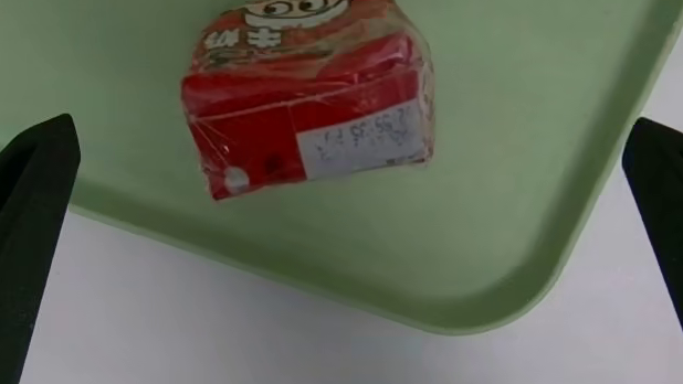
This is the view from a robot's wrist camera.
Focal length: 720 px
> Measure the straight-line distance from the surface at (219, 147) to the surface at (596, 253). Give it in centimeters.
16.0 cm.
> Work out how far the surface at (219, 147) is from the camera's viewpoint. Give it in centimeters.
13.9 cm.
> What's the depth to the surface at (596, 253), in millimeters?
251 mm.
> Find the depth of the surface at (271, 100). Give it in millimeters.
134 mm.
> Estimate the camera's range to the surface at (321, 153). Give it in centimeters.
13.8 cm.
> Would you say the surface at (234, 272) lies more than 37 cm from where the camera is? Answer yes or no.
No.
